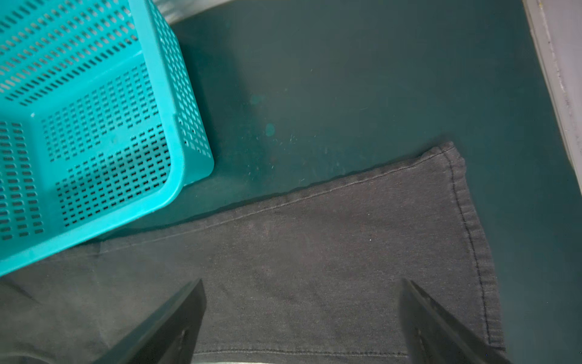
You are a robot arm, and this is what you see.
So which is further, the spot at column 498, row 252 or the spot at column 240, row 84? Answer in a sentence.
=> That's the spot at column 240, row 84.
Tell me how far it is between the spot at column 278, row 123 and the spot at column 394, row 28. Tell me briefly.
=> About 0.166m apart.
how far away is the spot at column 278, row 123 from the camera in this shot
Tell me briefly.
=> About 0.257m.
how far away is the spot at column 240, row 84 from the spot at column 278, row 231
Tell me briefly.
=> Straight line: 0.186m.
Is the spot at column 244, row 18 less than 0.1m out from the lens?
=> No
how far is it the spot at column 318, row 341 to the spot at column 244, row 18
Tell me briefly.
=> 0.390m or so.
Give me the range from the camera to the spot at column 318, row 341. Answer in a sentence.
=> It's about 0.237m away.
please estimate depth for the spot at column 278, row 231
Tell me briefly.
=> Estimated at 0.251m.
